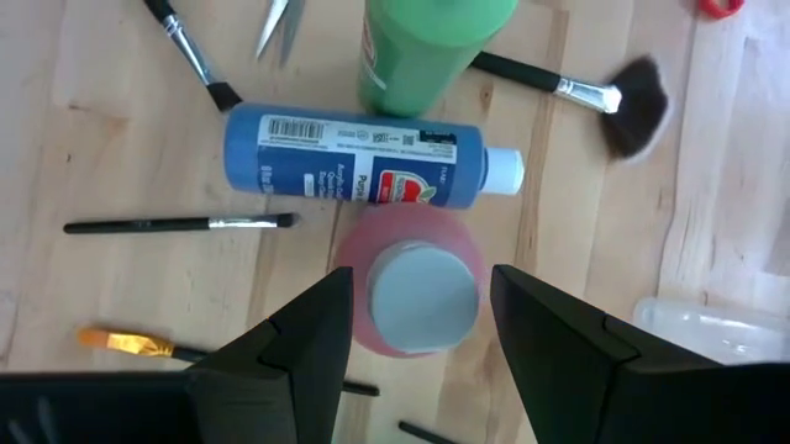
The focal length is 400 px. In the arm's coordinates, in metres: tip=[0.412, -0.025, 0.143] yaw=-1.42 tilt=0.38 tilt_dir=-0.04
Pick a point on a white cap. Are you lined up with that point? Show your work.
White cap: at (422, 296)
Where the gripper would land: (430, 288)
Error right in the image ≈ -0.003 m
Error up in the image ≈ -0.001 m
Image right, in the arm's axes = (cos(yaw), sin(yaw)) = (cos(-1.42), sin(-1.42)) = (0.150, -0.989)
Image up, in the arm's axes = (-sin(yaw), cos(yaw)) = (0.989, 0.150)
Move = error right × image right + error up × image up = -0.003 × (0.150, -0.989) + (-0.001) × (0.989, 0.150) = (-0.001, 0.003) m
Goal = tip + move = (0.412, -0.025) + (-0.001, 0.003) = (0.411, -0.022) m
Distance to move = √((-0.001)² + 0.003²) = 0.003 m
Lined up (within 0.02 m)? 0.003 < 0.02, so yes
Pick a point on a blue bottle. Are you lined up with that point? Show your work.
Blue bottle: at (364, 158)
Where the gripper would land: (430, 288)
Error right in the image ≈ -0.017 m
Error up in the image ≈ 0.051 m
Image right, in the arm's axes = (cos(yaw), sin(yaw)) = (cos(-1.42), sin(-1.42)) = (0.150, -0.989)
Image up, in the arm's axes = (-sin(yaw), cos(yaw)) = (0.989, 0.150)
Move = error right × image right + error up × image up = -0.017 × (0.150, -0.989) + 0.051 × (0.989, 0.150) = (0.048, 0.024) m
Goal = tip + move = (0.412, -0.025) + (0.048, 0.024) = (0.460, -0.001) m
Distance to move = √(0.048² + 0.024²) = 0.054 m
Lined up (within 0.02 m)? 0.054 ≥ 0.02, so no
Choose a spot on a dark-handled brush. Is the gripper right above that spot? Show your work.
Dark-handled brush: at (179, 225)
Where the gripper would land: (430, 288)
Error right in the image ≈ -0.128 m
Error up in the image ≈ 0.017 m
Image right, in the arm's axes = (cos(yaw), sin(yaw)) = (cos(-1.42), sin(-1.42)) = (0.150, -0.989)
Image up, in the arm's axes = (-sin(yaw), cos(yaw)) = (0.989, 0.150)
Move = error right × image right + error up × image up = -0.128 × (0.150, -0.989) + 0.017 × (0.989, 0.150) = (-0.002, 0.129) m
Goal = tip + move = (0.412, -0.025) + (-0.002, 0.129) = (0.410, 0.104) m
Distance to move = √((-0.002)² + 0.129²) = 0.129 m
Lined up (within 0.02 m)? 0.129 ≥ 0.02, so no
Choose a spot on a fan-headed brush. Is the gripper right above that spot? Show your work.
Fan-headed brush: at (580, 89)
Where the gripper would land: (430, 288)
Error right in the image ≈ 0.124 m
Error up in the image ≈ 0.107 m
Image right, in the arm's axes = (cos(yaw), sin(yaw)) = (cos(-1.42), sin(-1.42)) = (0.150, -0.989)
Image up, in the arm's axes = (-sin(yaw), cos(yaw)) = (0.989, 0.150)
Move = error right × image right + error up × image up = 0.124 × (0.150, -0.989) + 0.107 × (0.989, 0.150) = (0.124, -0.107) m
Goal = tip + move = (0.412, -0.025) + (0.124, -0.107) = (0.536, -0.132) m
Distance to move = √(0.124² + (-0.107)²) = 0.164 m
Lined up (within 0.02 m)? 0.164 ≥ 0.02, so no
